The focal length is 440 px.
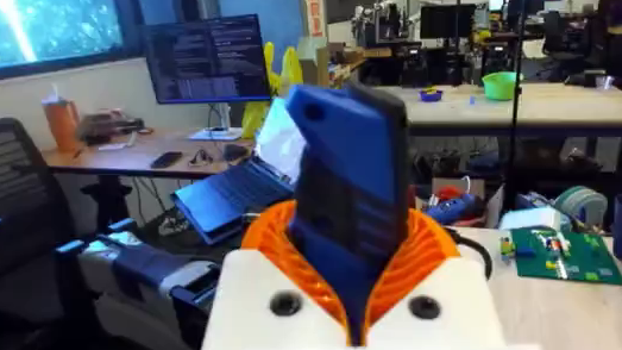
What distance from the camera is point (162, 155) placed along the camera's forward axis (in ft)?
6.28

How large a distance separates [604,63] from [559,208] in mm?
5112

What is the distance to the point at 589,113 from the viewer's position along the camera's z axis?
76.68 inches

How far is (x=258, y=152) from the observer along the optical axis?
1331 mm

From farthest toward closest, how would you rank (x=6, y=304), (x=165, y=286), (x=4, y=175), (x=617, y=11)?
(x=617, y=11)
(x=4, y=175)
(x=6, y=304)
(x=165, y=286)

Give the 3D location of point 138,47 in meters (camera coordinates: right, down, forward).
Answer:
(-1.110, -0.828, 2.916)

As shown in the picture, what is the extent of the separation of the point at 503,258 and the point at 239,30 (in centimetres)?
150.0

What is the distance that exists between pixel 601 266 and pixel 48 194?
2.08m

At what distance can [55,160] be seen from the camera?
6.592ft

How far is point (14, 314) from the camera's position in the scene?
1.51 m

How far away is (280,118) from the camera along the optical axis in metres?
1.22

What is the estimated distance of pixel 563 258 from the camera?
716 mm

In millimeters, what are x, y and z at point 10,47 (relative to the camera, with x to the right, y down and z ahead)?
(-1446, -617, 2217)

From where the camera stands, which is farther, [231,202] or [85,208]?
[85,208]

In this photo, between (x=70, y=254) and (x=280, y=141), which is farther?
(x=280, y=141)

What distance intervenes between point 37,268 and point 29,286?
14.4cm

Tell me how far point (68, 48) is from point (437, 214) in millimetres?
2346

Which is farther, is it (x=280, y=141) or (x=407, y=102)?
(x=407, y=102)

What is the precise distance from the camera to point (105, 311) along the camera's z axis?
53.0 cm

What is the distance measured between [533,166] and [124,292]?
88.53 inches

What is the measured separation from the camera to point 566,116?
76.41 inches

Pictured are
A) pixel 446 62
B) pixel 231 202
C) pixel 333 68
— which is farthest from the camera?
pixel 446 62

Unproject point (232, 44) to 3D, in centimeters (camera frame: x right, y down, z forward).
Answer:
(-33.3, -55.9, 190.4)
